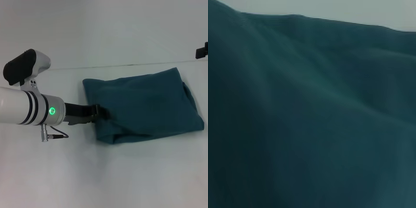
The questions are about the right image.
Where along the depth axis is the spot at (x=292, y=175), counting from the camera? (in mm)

About 200 mm.

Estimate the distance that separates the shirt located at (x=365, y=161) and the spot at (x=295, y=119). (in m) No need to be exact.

About 0.03 m.

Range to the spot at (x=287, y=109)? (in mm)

About 211 mm.

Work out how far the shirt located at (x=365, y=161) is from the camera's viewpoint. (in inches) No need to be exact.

About 8 in.

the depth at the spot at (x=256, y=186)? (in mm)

About 202 mm.

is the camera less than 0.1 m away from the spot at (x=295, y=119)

No.

